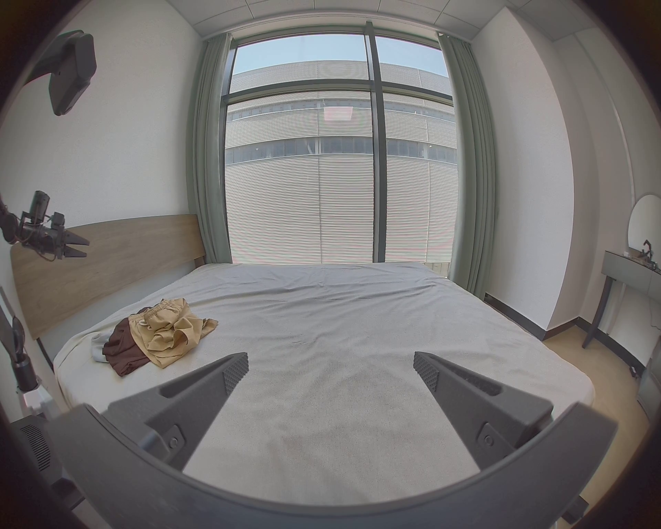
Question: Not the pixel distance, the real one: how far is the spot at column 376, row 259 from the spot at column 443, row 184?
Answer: 3.1 ft

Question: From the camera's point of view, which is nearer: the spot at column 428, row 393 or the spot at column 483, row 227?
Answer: the spot at column 428, row 393

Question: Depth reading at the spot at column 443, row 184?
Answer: 4.5 ft

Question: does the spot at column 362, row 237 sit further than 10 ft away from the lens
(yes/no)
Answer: no

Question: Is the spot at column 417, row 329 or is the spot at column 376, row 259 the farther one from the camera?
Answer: the spot at column 376, row 259

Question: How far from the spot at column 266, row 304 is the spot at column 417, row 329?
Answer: 2.1 ft

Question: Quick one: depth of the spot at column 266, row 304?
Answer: 2.6 ft

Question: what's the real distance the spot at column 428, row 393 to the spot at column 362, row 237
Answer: 4.6 ft

